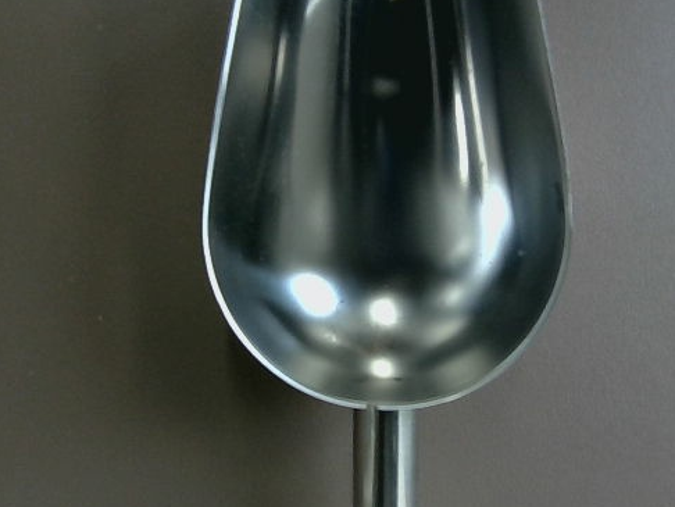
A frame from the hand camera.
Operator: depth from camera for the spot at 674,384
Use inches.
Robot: Close to 8.3in.
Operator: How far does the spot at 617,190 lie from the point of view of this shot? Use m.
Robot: The spot at 617,190 sits about 0.215m away.
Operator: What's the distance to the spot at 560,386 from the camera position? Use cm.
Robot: Maybe 21.1cm.
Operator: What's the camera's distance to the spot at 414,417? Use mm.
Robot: About 205mm.
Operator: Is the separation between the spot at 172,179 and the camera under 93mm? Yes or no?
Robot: no
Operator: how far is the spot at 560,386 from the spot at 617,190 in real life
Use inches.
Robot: roughly 2.7in
